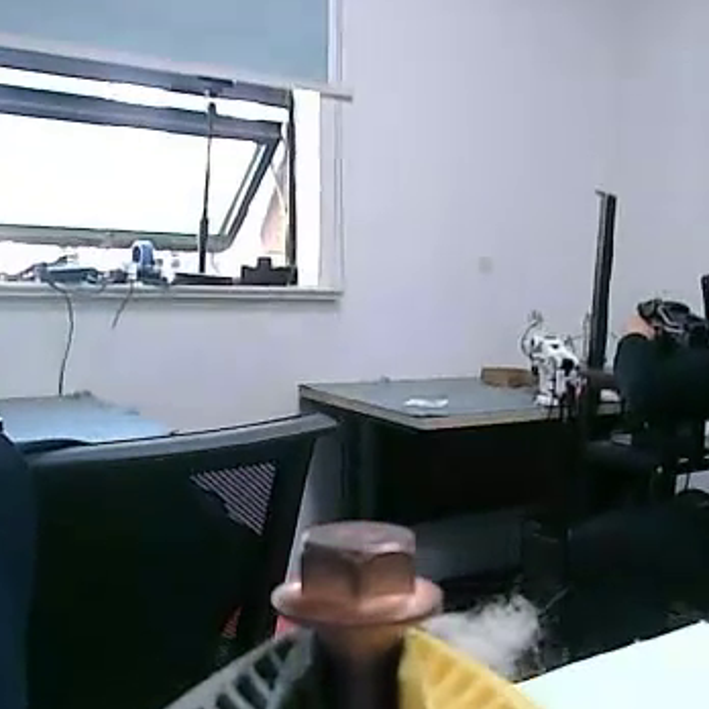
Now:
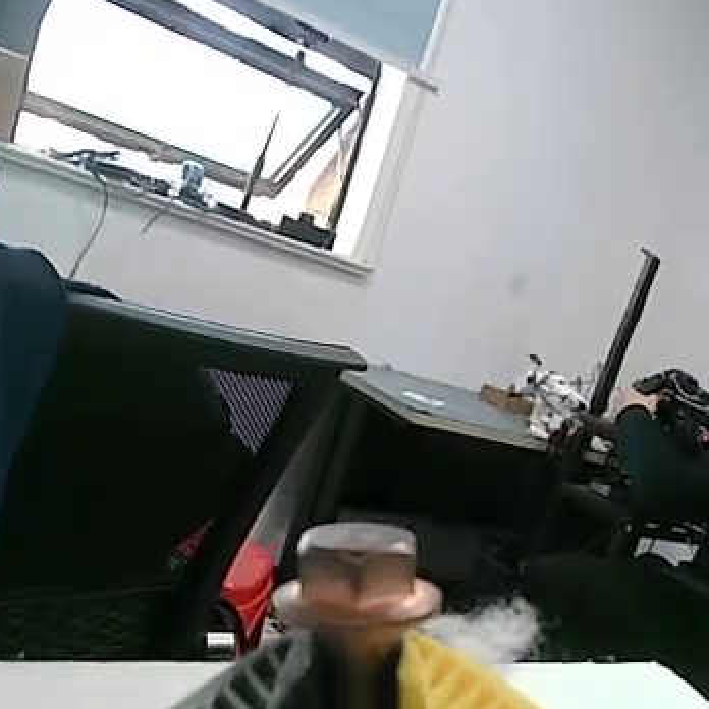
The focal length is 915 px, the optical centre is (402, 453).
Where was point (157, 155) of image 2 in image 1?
[107, 244]
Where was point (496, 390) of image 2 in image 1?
[495, 370]
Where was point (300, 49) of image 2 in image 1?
[210, 101]
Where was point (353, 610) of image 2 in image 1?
moved
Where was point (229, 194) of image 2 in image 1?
[185, 260]
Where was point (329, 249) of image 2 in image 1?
[294, 285]
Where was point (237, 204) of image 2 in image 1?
[195, 269]
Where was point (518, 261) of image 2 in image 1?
[480, 239]
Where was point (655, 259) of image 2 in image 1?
[610, 198]
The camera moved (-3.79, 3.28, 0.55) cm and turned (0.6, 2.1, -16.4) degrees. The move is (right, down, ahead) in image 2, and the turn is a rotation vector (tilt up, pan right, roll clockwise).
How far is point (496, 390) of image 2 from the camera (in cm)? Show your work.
Same point in image 1: (495, 370)
Lens distortion: small
Corrected for the turn = (495, 370) rotated by (-0.6, -2.1, 16.4) degrees = (480, 405)
Shift in x = 480 − 496 = -16 px
Pixels from centre = 480 − 402 = 78 px
Depth = (focal length × move right − pixels from centre × move ahead) / shift = (915 × (-3.79) − 78 × 0.55) / (-16) = (-3467.85 − 42.9) / (-16) = -3510.75 / (-16) = 219.4 cm
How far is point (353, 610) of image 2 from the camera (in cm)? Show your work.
Same point in image 1: it moved, so can't triangulate
Depth by eye ≈ 11.2 cm
